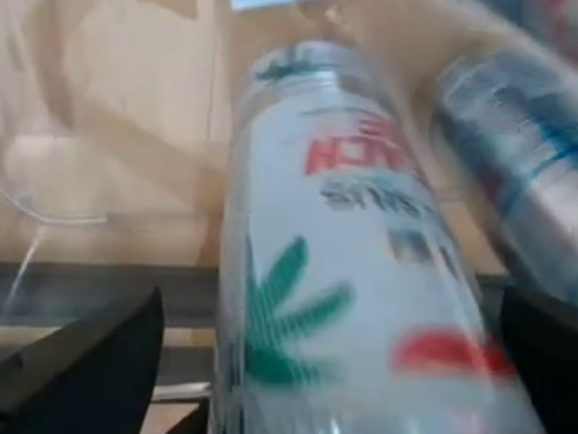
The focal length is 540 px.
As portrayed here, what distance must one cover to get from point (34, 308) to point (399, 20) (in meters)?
0.20

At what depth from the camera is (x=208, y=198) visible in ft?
0.77

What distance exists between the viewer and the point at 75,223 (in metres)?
0.23

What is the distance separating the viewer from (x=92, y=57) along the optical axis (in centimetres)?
19.3

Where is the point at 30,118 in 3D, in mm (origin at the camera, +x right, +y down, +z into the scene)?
(-98, -37, 204)

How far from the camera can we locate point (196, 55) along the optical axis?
0.647ft

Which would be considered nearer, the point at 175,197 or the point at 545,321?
the point at 545,321

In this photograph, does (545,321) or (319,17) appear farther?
(319,17)

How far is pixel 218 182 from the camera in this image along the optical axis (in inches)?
9.04

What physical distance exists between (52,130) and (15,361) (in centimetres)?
15.4

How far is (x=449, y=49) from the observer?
207 mm

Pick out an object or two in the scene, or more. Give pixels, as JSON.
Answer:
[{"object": "pale can", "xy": [359, 303]}]

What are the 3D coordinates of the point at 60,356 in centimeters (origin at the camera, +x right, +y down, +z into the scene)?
(-3.1, 1.9, 7.3)

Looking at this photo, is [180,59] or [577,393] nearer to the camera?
[577,393]

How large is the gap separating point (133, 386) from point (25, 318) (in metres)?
0.19

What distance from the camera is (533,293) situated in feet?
0.33

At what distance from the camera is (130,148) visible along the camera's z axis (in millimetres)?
216

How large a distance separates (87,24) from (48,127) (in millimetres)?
44
